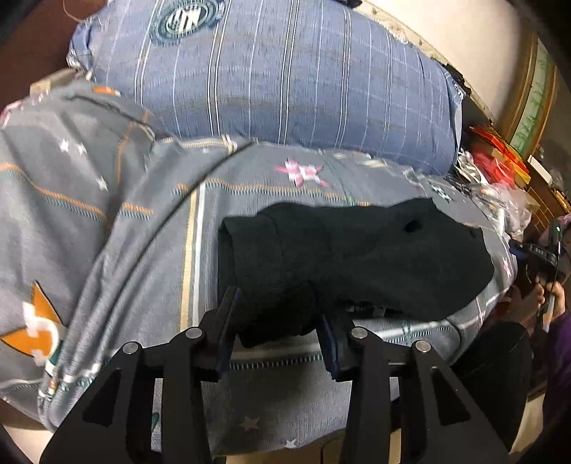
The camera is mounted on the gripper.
What's the camera depth reading for the surface at (136, 144)?
1: 114.6 inches 2: 24.5 inches 3: 53.0 inches 4: 11.3 inches
Answer: 4
Could you estimate how far the surface at (343, 204) is from the camera?
1: 2.6 inches 2: 5.5 inches 3: 11.8 inches
Answer: 3
Could you figure out which of the surface at (201, 160) and the surface at (363, 125) is farther away?
1: the surface at (363, 125) 2: the surface at (201, 160)
Answer: 1
How far away does the surface at (194, 69) sit from the point where this was shot?
1: 1.3 inches 2: 12.8 inches 3: 2.8 inches 4: 6.0 inches
Answer: 2
how far away is the surface at (440, 202) from the camera in this shot
1: 8.8 inches 2: 16.8 inches 3: 31.9 inches 4: 60.7 inches
Answer: 2
Can you tell how far the surface at (92, 262) is from the camera?
1: 6.1 inches 2: 13.0 inches
Answer: 1
How far is it from the surface at (136, 144) over to the surface at (363, 125)?
1: 34.6 inches 2: 20.6 inches
Answer: 2
Let me check the distance from the surface at (440, 202) to the surface at (92, 262).
1: 39.8 inches 2: 25.7 inches
Answer: 2
